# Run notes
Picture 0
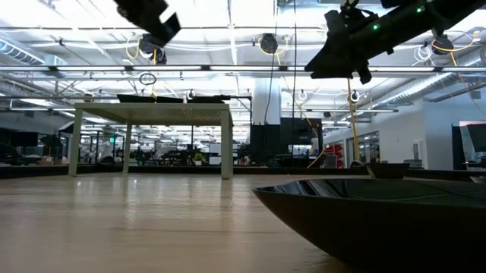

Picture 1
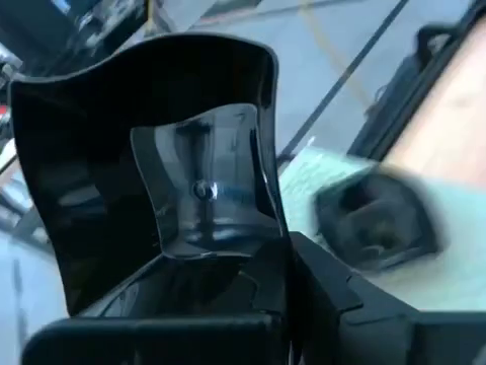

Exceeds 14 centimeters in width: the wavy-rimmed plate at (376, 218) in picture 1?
Nope
